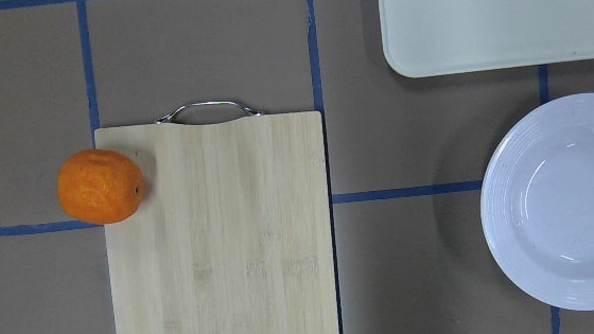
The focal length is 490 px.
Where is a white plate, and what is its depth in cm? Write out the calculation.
Location: (574, 194)
Opposite edges: (574, 95), (574, 309)
Size in pixels = 309 − 95 = 214 px
Real size ≈ 22.0 cm
Depth = focal length × real size ÷ size in pixels = 490 × 22.0 ÷ 214 = 50.4 cm
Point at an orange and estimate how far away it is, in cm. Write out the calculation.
Location: (100, 183)
Opposite edges: (101, 150), (101, 223)
Size in pixels = 223 − 150 = 73 px
Real size ≈ 7.0 cm
Depth = focal length × real size ÷ size in pixels = 490 × 7.0 ÷ 73 = 47.0 cm
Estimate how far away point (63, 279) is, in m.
0.54
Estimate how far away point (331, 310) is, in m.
0.54
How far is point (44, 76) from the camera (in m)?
0.53
